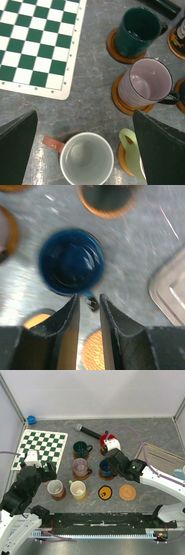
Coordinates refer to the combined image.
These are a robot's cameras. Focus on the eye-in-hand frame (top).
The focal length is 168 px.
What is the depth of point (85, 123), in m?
0.373
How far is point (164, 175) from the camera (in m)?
0.091
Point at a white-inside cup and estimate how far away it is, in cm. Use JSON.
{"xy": [87, 157], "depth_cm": 34.2}
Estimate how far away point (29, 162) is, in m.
0.337
